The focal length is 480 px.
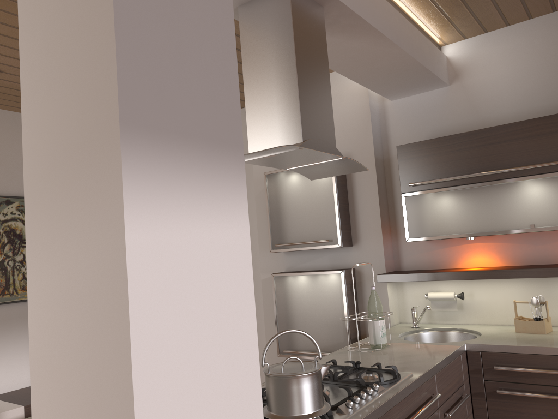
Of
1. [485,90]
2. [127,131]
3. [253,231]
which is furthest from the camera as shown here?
[253,231]

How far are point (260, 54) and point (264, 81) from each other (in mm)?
107

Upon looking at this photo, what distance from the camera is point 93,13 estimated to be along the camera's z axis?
1.07 meters

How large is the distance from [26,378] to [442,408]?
3.03m

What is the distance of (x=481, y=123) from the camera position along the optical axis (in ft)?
9.88

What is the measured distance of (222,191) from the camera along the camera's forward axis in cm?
123

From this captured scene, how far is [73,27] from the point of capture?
111 centimetres

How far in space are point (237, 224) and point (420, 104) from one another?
7.73 feet

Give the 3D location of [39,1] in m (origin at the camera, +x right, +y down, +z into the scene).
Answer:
(-0.60, -0.52, 1.20)

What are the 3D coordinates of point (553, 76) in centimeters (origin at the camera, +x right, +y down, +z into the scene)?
(158, -76, 278)

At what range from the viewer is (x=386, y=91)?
3149mm

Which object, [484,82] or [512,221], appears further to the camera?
[484,82]

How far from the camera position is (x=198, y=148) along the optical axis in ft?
3.88

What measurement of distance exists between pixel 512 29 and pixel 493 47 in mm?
141

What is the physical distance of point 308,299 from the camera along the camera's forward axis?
132 inches

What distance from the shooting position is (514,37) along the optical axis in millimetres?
2912

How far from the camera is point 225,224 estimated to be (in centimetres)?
123

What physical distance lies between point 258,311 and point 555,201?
2.37 metres

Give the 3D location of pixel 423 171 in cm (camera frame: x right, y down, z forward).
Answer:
(87, -23, 290)

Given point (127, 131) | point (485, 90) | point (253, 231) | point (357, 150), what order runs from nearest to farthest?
point (127, 131), point (485, 90), point (357, 150), point (253, 231)

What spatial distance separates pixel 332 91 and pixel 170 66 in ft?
8.10
